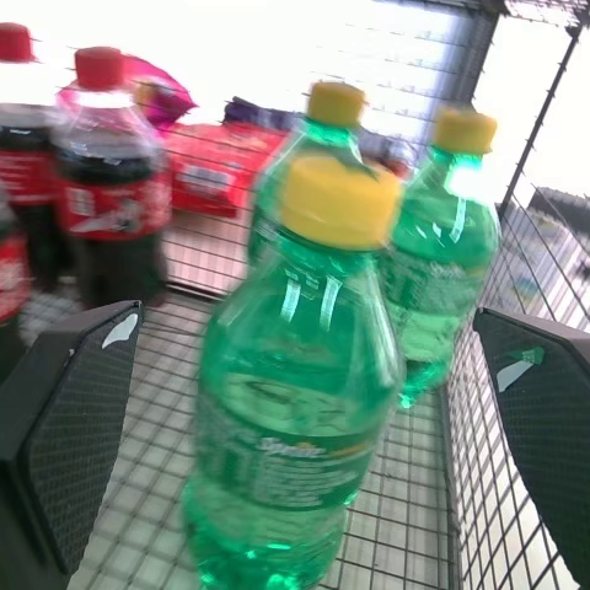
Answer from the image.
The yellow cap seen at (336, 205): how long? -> Probably 3 centimeters.
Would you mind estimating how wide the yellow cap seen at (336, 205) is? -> It measures about 2 centimeters.
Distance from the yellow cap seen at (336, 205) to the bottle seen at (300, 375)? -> It comes to 4 centimeters.
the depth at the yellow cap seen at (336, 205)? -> Estimated at 11 centimeters.
